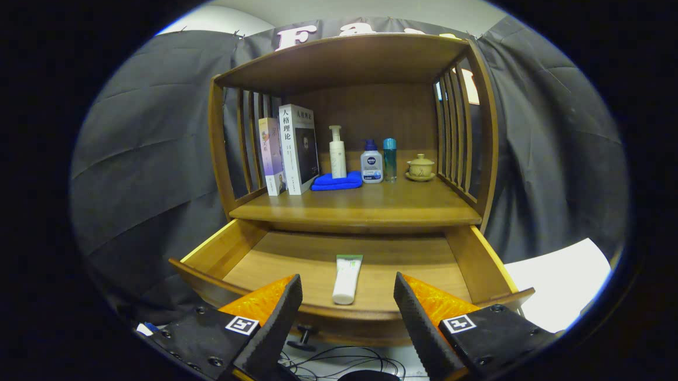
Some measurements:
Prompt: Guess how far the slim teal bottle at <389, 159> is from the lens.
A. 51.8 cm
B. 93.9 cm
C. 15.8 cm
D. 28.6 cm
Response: A.

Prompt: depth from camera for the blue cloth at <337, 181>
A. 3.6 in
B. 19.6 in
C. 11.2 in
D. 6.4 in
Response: B.

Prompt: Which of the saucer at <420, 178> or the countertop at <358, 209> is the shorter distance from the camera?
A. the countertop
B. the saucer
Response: A.

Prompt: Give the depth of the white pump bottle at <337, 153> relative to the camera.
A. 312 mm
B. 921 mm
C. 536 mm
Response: C.

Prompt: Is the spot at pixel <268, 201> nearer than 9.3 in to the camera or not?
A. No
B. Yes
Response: A.

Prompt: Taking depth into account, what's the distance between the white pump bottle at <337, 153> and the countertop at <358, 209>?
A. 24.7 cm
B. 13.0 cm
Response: A.

